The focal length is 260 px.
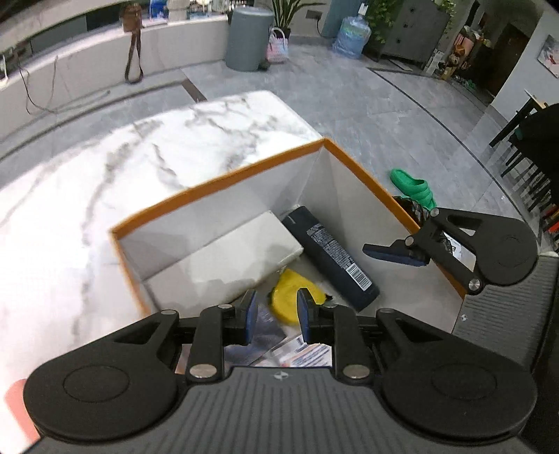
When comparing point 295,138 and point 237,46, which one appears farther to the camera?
point 237,46

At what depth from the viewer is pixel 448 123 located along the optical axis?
172.0 centimetres

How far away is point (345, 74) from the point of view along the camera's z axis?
5.473ft

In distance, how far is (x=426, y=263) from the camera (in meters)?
0.157

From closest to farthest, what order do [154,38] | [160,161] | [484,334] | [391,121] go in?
1. [484,334]
2. [160,161]
3. [154,38]
4. [391,121]

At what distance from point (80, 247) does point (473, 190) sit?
176.6cm

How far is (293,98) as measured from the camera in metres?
1.282

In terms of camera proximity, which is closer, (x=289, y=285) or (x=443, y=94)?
(x=289, y=285)

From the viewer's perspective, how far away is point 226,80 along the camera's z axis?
4.192 ft

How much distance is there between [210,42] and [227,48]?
0.373 feet

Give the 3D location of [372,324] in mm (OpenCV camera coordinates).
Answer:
(35, 35, 91)

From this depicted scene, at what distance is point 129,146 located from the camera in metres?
0.347

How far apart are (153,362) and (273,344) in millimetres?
179

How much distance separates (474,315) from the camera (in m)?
0.107

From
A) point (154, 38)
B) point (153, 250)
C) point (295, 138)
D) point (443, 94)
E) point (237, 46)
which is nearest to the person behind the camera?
point (153, 250)

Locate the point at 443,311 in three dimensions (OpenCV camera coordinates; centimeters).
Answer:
(16.6, 8.0, 22.0)

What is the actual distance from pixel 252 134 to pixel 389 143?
3.597 ft

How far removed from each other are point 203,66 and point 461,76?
427.7 centimetres

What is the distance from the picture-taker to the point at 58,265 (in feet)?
0.756

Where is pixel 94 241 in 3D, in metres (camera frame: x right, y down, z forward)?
(-0.226, 0.009, 0.259)

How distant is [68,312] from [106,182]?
0.186m

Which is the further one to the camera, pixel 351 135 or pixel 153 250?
pixel 351 135

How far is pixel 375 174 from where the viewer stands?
1.072 metres
